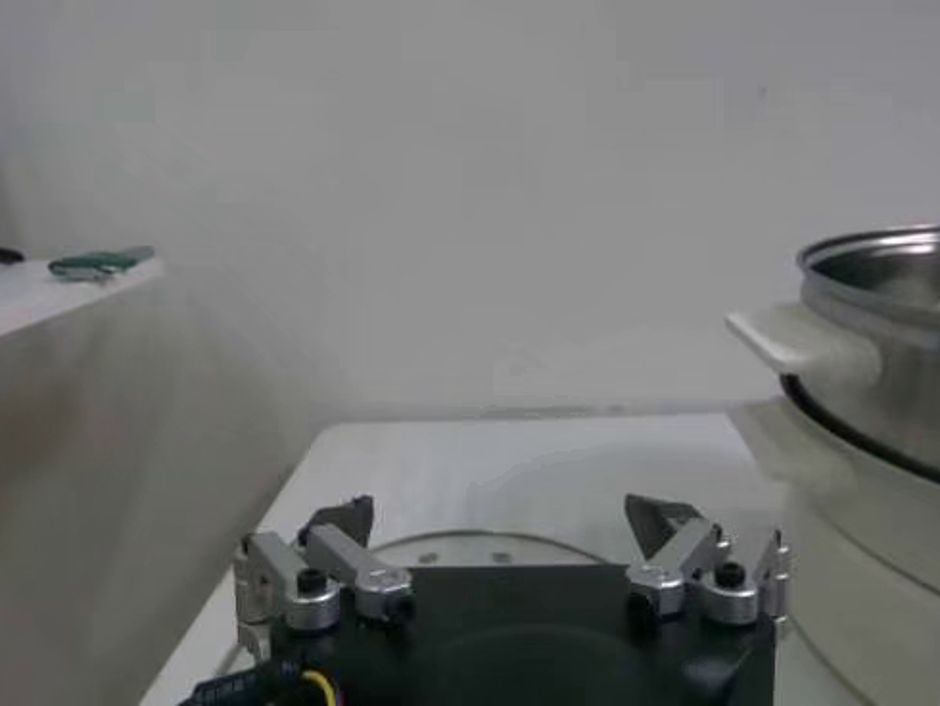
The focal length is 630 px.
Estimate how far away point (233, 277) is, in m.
0.70
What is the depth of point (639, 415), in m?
0.69
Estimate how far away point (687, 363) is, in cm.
67.3
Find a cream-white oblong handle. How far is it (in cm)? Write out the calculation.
Pixel: (804, 346)
Opposite edges: (730, 328), (877, 354)
Span in the image = sqrt((877 - 730)^2 + (354 - 328)^2) = 149 px
Actual span ≈ 7.4 cm
Depth = focal length * actual span / span in the image = 630 * 7.4 / 149 = 31.3 cm
